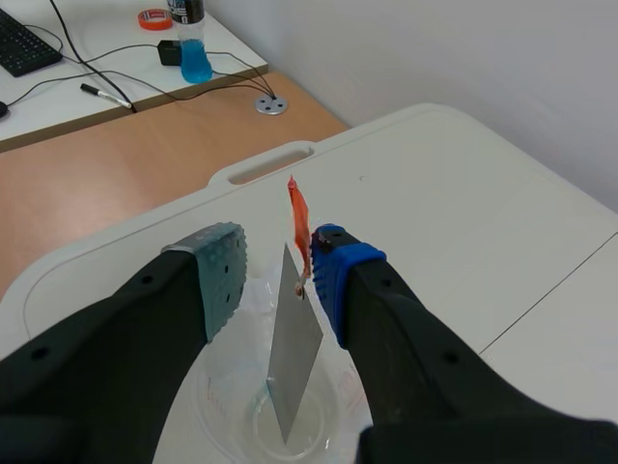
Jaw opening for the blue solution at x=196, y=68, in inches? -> 2.2 in, roughly.
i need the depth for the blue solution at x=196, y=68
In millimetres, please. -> About 852 mm from the camera.
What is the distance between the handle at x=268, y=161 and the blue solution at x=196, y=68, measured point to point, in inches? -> Roughly 22.1 in.
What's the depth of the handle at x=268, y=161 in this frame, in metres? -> Depth: 0.423 m.
